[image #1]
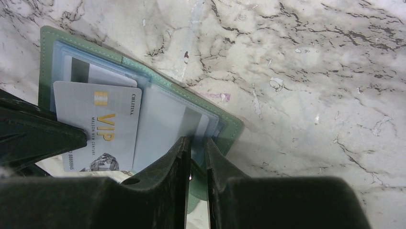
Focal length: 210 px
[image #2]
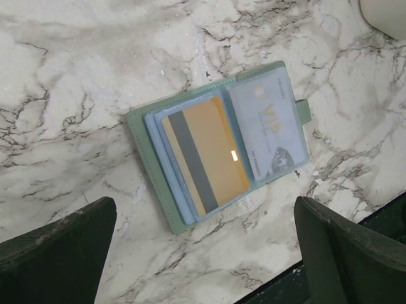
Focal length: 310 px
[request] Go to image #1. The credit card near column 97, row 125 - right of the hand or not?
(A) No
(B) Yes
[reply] (A) No
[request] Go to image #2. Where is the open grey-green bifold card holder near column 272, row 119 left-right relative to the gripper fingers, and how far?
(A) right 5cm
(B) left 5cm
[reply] (A) right 5cm
